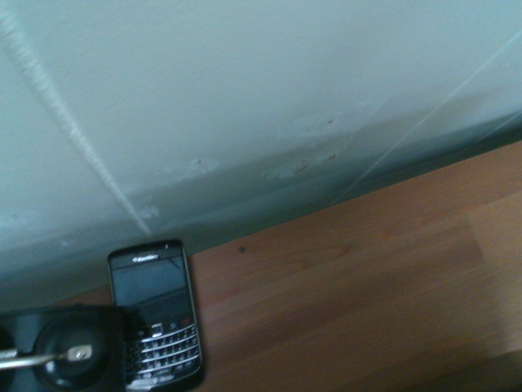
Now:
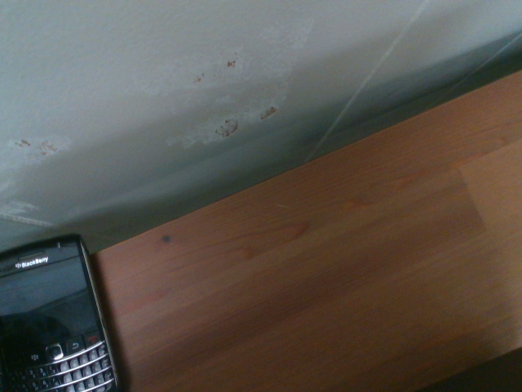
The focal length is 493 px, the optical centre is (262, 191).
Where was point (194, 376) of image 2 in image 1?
[259, 358]
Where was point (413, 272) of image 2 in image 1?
[429, 290]
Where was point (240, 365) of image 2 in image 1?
[295, 352]
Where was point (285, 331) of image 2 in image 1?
[330, 328]
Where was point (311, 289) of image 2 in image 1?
[351, 297]
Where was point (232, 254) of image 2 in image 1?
[293, 265]
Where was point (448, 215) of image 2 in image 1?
[457, 248]
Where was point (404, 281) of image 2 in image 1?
[423, 296]
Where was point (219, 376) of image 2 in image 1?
[279, 359]
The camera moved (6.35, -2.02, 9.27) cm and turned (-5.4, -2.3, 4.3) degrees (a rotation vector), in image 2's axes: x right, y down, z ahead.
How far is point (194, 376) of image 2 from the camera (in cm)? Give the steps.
Match in image 1: (259, 358)
Lens distortion: small
Without the rotation = (259, 358) rotated by (5.4, 2.3, -4.3) degrees = (289, 307)
Shift in x = 289 − 194 = 95 px
Pixels from centre = 289 − 262 = 27 px
Depth = (focal length × move right − pixels from centre × move ahead) / shift = (493 × 6.35 − 27 × 9.27) / 95 = (3130.55 − 250.29) / 95 = 2880.26 / 95 = 30.3 cm
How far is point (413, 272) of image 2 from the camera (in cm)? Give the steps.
Match in image 1: (429, 290)
Lens distortion: small
Without the rotation = (429, 290) rotated by (5.4, 2.3, -4.3) degrees = (454, 230)
Shift in y = 230 − 272 = -42 px
Pixels from centre = 230 − 191 = 39 px
Depth = (focal length × move down − pixels from centre × move ahead) / shift = (493 × (-2.02) − 39 × 9.27) / (-42) = (-995.86 − 361.53) / (-42) = -1357.39 / (-42) = 32.3 cm
